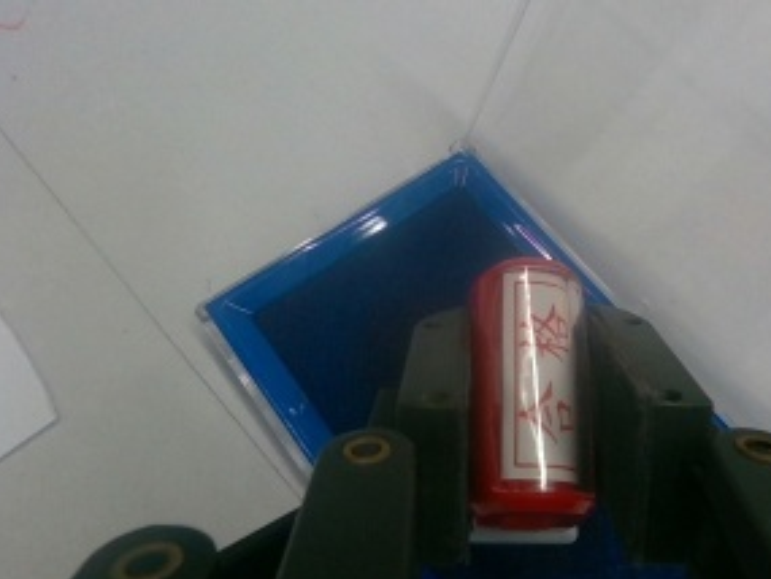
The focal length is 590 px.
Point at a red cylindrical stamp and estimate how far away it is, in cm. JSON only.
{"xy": [528, 355], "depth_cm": 9.0}
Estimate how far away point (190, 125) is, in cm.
18.5
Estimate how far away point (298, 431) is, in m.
0.134
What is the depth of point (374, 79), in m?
0.197
